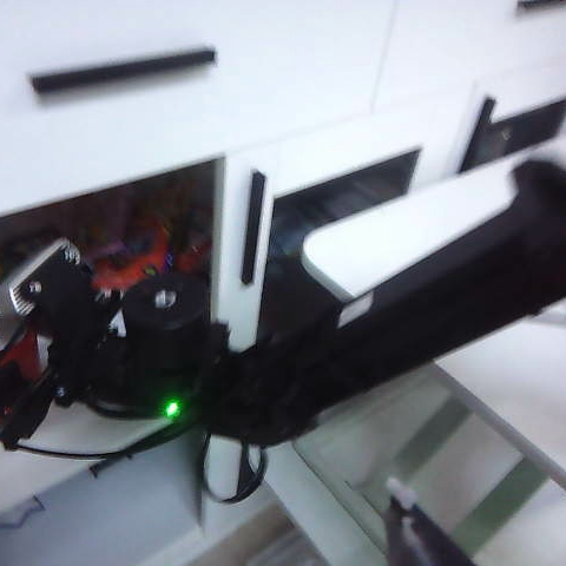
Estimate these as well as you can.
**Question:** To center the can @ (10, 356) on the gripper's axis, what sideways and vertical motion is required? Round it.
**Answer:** 17 centimetres to the left; 18 centimetres down

